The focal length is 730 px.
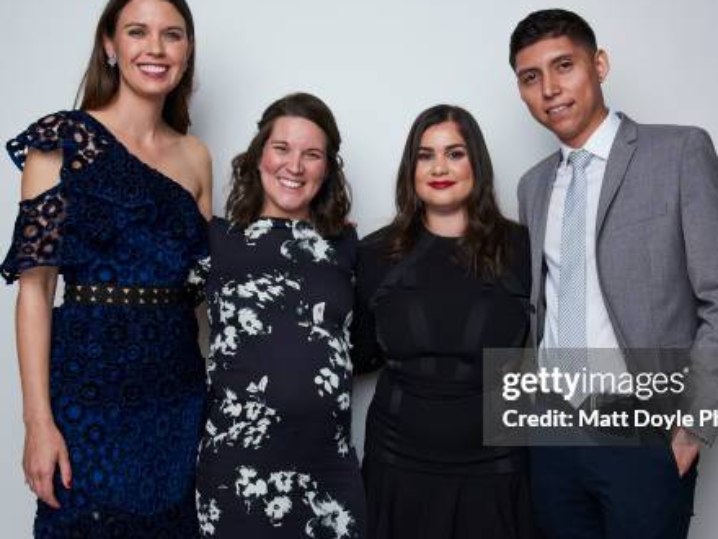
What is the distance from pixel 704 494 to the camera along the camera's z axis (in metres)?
2.50

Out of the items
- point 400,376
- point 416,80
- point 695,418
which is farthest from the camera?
point 416,80

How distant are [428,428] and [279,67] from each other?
52.1 inches

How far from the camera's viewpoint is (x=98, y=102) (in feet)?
6.52

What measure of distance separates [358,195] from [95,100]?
2.89 feet

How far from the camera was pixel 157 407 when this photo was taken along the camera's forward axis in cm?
185

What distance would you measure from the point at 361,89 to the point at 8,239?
131 centimetres

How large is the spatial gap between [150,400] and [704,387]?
4.35 feet

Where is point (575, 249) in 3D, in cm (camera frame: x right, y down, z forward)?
(55, -5, 183)

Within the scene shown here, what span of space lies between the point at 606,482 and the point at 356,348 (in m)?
0.79

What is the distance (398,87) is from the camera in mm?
2470

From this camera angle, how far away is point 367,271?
205 cm

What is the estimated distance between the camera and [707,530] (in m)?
2.50

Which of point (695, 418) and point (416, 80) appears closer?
point (695, 418)

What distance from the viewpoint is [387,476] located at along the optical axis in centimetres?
191

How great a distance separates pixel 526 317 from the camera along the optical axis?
199 cm

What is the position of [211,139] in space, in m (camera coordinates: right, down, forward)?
(-0.49, -0.43, 2.47)

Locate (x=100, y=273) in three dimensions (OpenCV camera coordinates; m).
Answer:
(-0.63, 0.01, 1.81)

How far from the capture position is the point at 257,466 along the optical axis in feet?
6.12

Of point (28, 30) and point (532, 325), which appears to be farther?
point (28, 30)

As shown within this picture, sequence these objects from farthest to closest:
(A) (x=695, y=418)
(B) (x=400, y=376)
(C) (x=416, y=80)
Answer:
(C) (x=416, y=80) → (B) (x=400, y=376) → (A) (x=695, y=418)

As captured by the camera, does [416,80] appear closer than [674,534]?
No

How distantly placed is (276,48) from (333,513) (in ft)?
4.96
